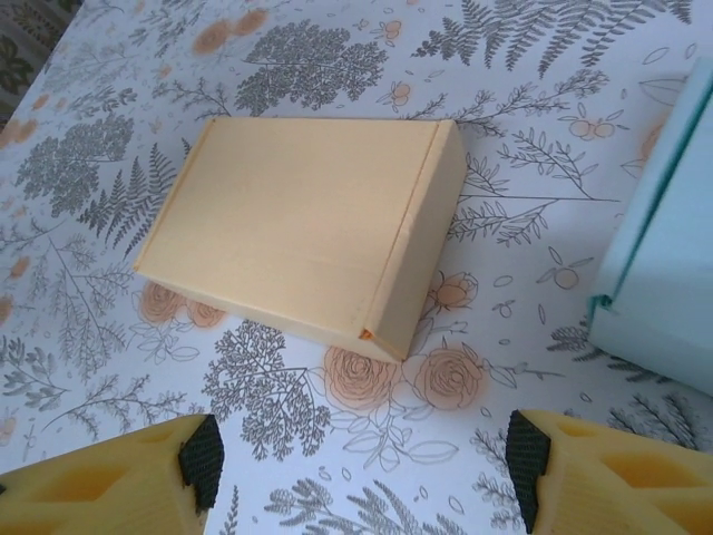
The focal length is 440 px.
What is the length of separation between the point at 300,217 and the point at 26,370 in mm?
250

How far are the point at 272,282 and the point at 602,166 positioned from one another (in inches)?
6.19

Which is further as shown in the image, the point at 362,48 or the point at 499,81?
the point at 362,48

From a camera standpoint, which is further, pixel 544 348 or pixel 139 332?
pixel 139 332

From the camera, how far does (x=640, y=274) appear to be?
135 millimetres

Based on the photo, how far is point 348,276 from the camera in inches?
6.91

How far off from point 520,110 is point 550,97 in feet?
0.051

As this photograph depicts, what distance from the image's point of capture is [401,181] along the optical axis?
0.184 m

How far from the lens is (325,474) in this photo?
19.1 cm

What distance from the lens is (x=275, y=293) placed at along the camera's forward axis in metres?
0.187

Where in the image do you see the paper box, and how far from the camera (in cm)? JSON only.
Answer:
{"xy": [301, 240], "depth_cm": 19.2}

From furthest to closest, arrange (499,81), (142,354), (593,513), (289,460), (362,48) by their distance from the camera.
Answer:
1. (362,48)
2. (142,354)
3. (499,81)
4. (289,460)
5. (593,513)

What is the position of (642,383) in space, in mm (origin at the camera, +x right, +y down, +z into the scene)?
(104, 43, 159)

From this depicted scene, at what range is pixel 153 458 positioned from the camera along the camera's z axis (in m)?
0.070

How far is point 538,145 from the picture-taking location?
0.698ft

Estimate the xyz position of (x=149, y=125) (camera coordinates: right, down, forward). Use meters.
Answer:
(-0.175, -0.118, 0.360)

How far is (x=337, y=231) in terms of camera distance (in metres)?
0.186

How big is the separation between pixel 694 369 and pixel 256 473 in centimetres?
18.1
